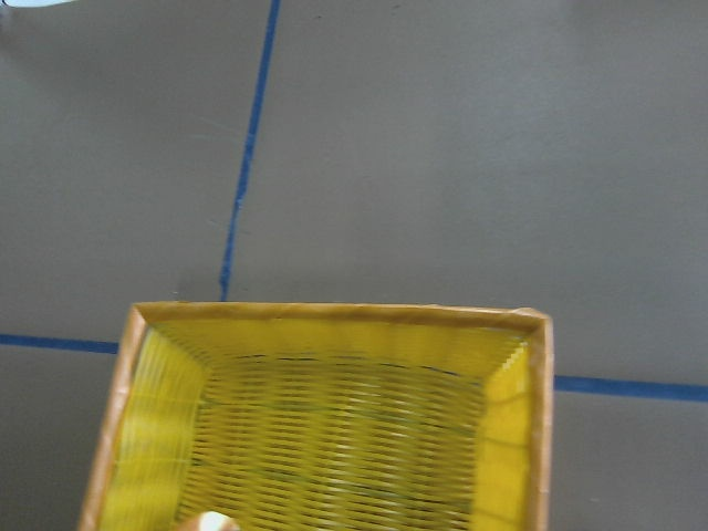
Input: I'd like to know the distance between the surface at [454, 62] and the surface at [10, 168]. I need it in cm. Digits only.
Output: 47.9
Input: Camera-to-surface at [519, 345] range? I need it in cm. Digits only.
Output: 30.5
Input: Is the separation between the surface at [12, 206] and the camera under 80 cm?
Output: yep
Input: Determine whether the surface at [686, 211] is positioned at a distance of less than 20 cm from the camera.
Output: nope
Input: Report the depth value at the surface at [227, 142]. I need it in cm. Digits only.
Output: 47.8
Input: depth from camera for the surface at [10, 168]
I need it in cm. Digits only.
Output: 55.4
